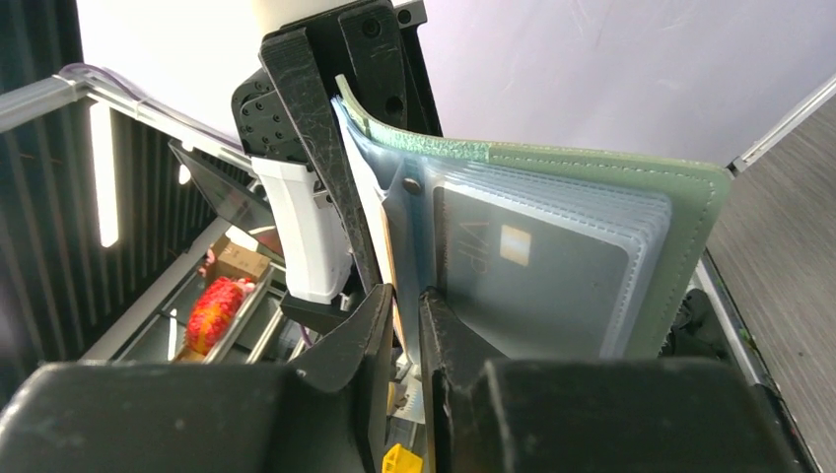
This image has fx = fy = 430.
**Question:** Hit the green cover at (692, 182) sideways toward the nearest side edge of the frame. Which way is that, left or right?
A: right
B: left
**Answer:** A

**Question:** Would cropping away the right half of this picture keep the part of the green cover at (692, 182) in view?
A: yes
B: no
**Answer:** B

